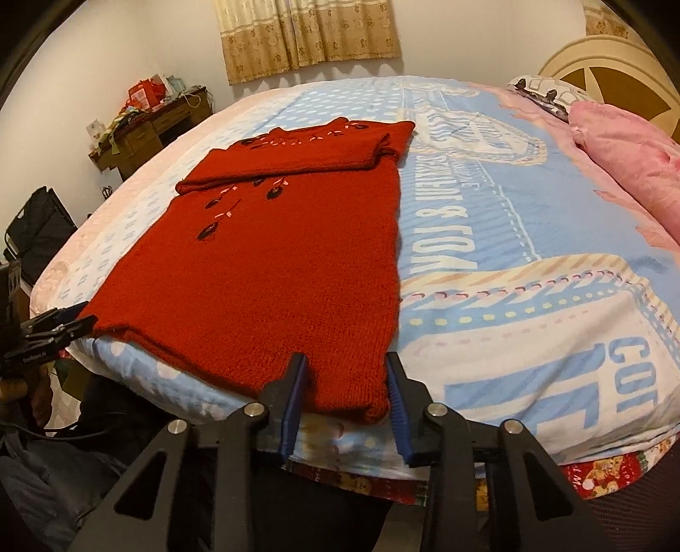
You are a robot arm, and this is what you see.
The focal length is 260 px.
Q: Depth reading at point (281, 228)? Report lengths in centimetres.
A: around 22.1 cm
Q: Depth ordering question: point (256, 373) in front of point (488, 260) relative to the camera? Reply YES or NO.
A: YES
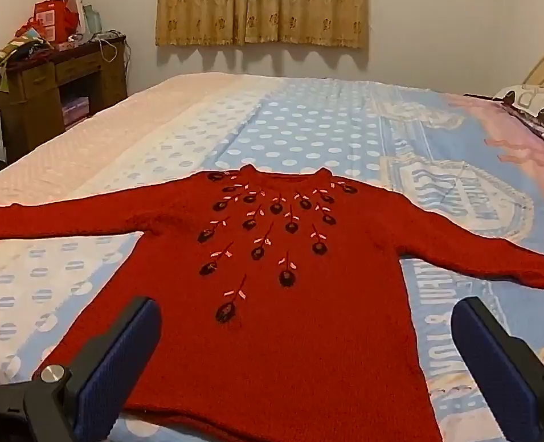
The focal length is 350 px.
Q: Depth reading at point (440, 395)? Report lengths in centimetres.
A: around 24.8 cm
Q: Depth ordering question: point (255, 144) in front of point (478, 33) relative to the camera? Reply YES or NO.
A: YES
